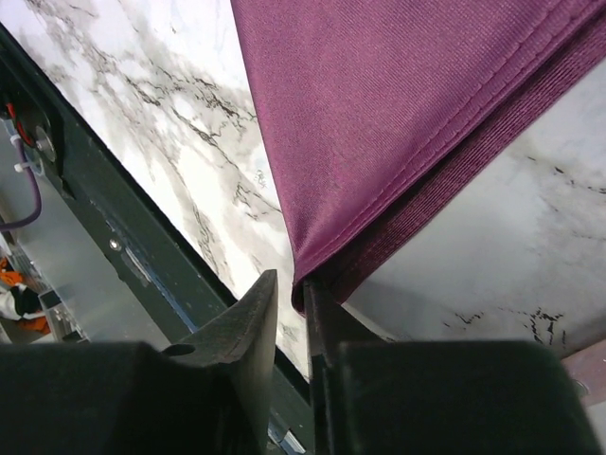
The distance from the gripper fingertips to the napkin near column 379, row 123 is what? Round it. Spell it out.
Seven centimetres.
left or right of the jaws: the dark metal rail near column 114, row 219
Left.
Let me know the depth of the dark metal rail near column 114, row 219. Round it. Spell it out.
Twenty-nine centimetres.
